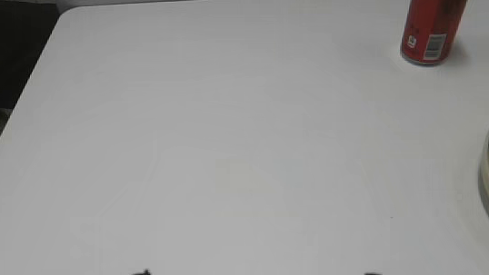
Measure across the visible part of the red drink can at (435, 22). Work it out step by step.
Real span ≈ 5.5 cm
Opposite edges: (407, 16), (457, 28)
Span in pixels = √((457 − 407)² + (28 − 16)²) = 51 px
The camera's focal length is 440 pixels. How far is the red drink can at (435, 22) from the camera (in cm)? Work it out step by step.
Depth = focal length × real span ÷ span in pixels = 440 × 5.5 ÷ 51 = 47.5 cm
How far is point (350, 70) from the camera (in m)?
0.538
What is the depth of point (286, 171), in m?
0.441
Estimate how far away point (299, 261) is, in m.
0.375
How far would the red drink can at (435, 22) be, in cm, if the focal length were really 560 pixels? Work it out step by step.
Depth = focal length × real span ÷ span in pixels = 560 × 5.5 ÷ 51 = 60.4 cm
